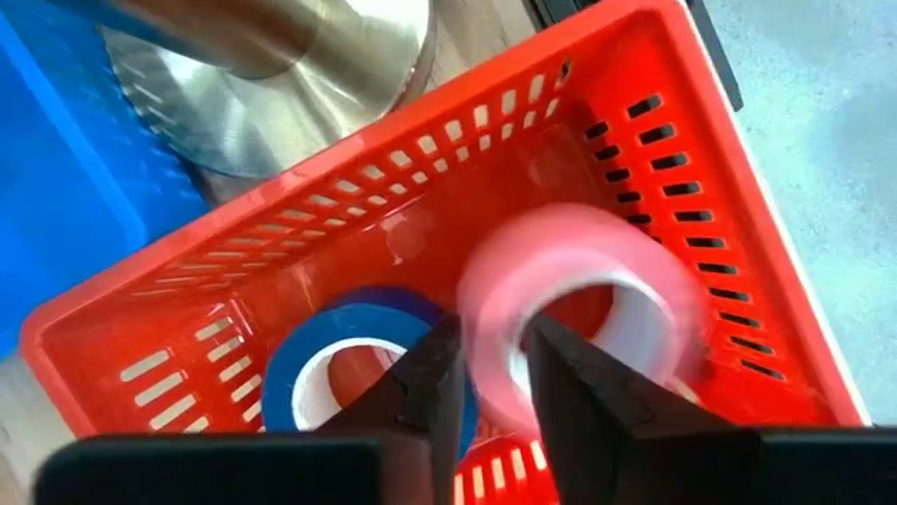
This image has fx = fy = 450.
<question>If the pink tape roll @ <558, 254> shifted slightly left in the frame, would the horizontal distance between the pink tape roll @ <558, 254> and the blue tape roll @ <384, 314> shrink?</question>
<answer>Yes.</answer>
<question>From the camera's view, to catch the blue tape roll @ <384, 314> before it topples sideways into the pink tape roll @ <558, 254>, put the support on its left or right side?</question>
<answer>Right.</answer>
